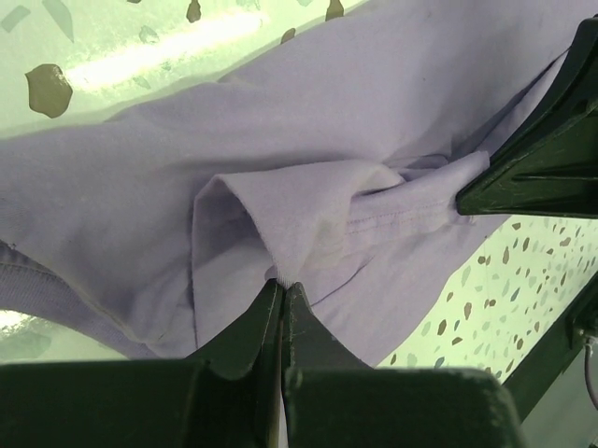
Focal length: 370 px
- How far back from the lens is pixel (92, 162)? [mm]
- Roughly 138mm.
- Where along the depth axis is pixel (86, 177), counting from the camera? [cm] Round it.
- I'd say 14cm.
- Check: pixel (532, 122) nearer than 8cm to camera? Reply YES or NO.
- NO
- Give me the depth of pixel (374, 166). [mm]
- The depth is 198mm.
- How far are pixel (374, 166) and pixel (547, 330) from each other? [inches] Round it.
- Looks like 18in.
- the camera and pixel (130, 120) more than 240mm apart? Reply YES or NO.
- NO
